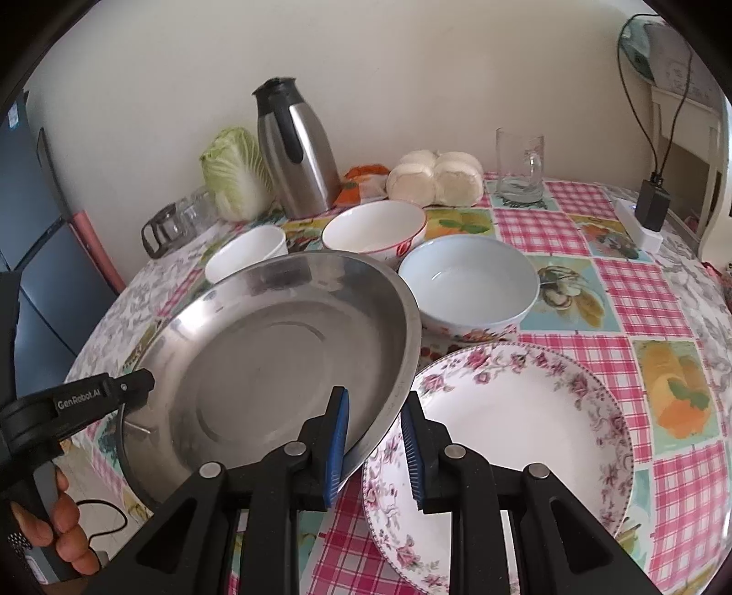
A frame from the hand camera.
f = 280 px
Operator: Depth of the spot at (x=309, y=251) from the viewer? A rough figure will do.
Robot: 0.22 m.
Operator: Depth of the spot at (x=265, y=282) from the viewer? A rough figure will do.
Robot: 0.24 m.
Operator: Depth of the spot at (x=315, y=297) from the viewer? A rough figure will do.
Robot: 0.22 m.
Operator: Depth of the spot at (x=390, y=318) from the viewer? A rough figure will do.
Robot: 0.17 m.
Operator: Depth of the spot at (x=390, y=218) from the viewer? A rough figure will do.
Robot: 0.31 m.
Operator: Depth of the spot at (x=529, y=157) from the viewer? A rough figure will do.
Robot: 0.31 m.
